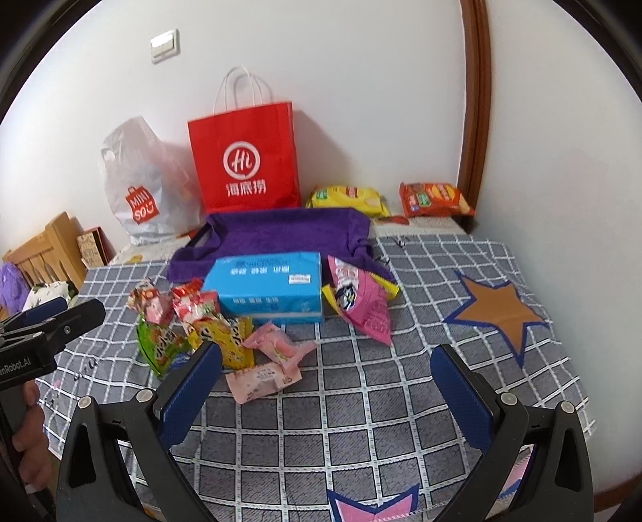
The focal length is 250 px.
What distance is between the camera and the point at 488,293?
1.090 ft

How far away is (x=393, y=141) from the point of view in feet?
1.835

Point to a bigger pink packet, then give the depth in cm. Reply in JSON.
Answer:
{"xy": [363, 300], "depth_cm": 27.1}

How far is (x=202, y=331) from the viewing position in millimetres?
244

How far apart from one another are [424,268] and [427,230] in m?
0.156

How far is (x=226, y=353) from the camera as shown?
0.243 meters

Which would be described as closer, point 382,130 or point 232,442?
point 232,442

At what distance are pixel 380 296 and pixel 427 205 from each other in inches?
15.17

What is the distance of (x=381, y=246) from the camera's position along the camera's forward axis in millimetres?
442

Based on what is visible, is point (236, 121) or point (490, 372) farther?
point (236, 121)

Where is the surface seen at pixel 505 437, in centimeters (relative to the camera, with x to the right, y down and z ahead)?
(4.9, 4.5, 4.3)

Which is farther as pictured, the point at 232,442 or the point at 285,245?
the point at 285,245

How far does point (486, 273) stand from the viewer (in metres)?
0.378

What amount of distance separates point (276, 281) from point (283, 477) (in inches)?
8.54

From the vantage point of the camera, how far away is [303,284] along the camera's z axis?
0.945 ft

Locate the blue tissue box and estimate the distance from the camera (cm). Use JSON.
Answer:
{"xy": [269, 286], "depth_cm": 28.8}

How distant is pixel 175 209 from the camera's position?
19.47 inches

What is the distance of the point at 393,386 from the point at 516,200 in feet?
1.673

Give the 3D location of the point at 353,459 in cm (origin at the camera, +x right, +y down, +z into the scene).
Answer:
(2.5, 16.8, 17.7)
